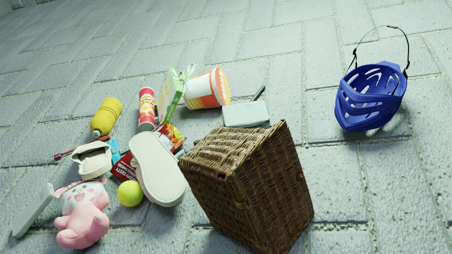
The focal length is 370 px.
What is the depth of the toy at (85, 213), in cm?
91.4
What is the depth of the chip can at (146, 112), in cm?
119.1
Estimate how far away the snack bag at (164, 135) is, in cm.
103.6
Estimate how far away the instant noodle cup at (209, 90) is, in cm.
116.6
